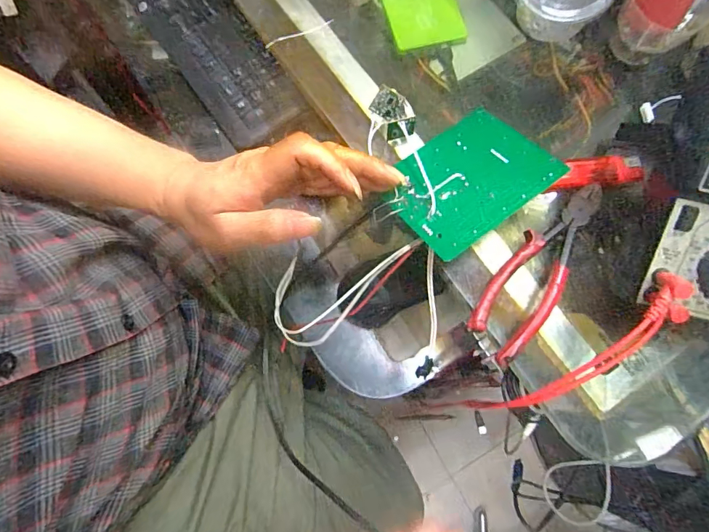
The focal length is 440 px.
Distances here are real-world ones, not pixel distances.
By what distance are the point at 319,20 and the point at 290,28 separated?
28mm

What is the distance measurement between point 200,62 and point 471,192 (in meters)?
0.376

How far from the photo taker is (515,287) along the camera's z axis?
32.6 centimetres

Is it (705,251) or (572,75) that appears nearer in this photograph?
(705,251)

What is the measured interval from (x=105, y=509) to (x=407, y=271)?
312 mm

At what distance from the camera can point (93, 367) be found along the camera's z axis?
30.5 cm

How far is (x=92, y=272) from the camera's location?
337 mm

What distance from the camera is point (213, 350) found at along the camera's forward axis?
1.609 ft

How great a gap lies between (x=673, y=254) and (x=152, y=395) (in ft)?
1.276

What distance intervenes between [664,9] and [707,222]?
192 millimetres

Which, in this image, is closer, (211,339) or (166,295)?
(166,295)

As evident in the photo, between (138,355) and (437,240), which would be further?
(138,355)

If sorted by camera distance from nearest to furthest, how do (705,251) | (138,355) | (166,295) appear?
(705,251) < (138,355) < (166,295)

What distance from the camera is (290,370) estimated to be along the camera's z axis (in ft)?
1.807

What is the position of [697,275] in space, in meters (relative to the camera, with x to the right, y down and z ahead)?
(0.218, 0.006, 0.279)

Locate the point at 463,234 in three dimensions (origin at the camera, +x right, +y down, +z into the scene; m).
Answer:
(0.074, -0.022, 0.300)

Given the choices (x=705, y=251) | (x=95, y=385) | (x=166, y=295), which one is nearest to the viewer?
(x=705, y=251)

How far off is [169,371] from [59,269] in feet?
0.394

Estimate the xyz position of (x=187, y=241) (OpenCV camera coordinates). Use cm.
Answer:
(-19.4, -2.8, 51.0)

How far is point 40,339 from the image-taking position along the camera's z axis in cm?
26.0

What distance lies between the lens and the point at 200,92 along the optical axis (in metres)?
0.510

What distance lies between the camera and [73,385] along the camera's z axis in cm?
29.3

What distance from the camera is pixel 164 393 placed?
0.365 meters
